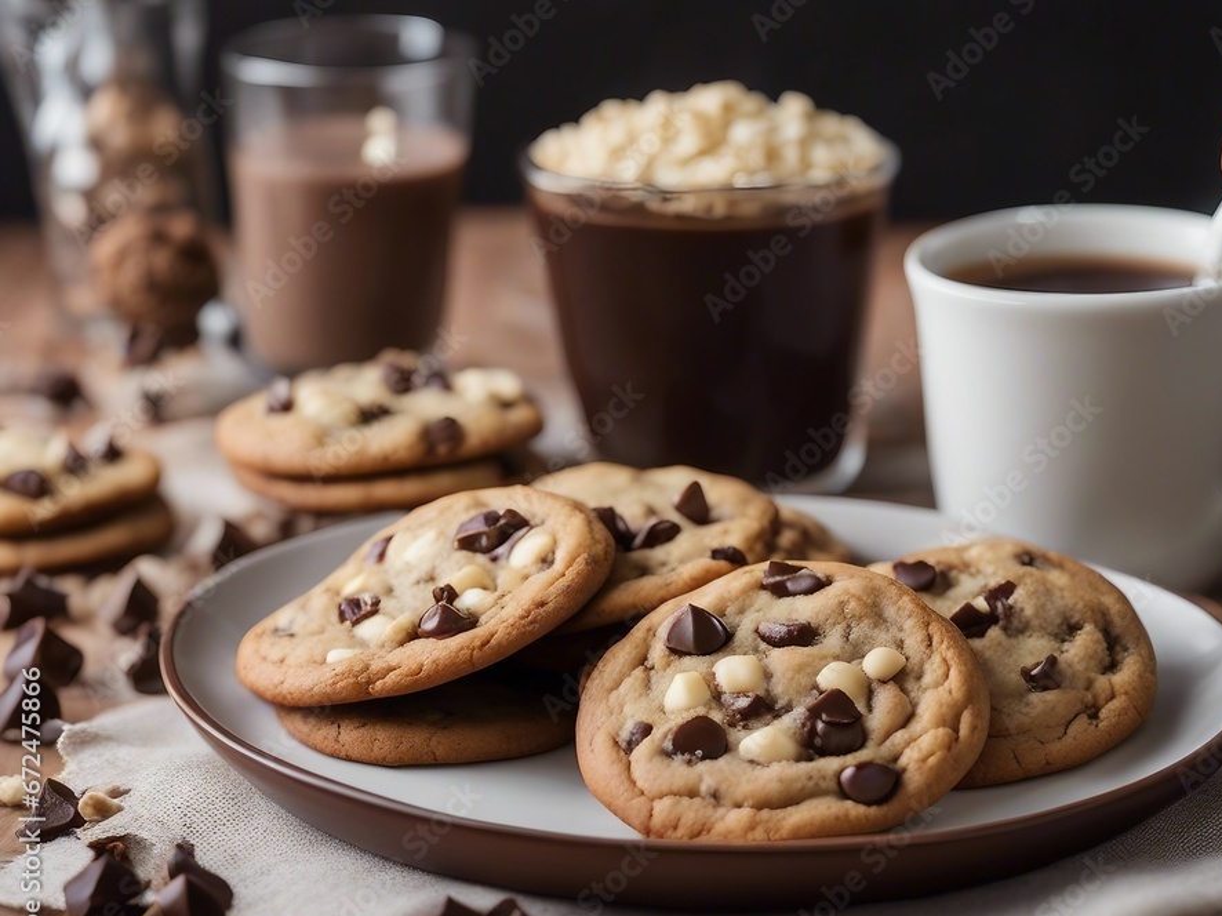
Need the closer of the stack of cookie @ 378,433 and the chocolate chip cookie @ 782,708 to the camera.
The chocolate chip cookie
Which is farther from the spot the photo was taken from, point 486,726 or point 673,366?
Point 673,366
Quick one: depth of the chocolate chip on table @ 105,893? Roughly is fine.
~465 mm
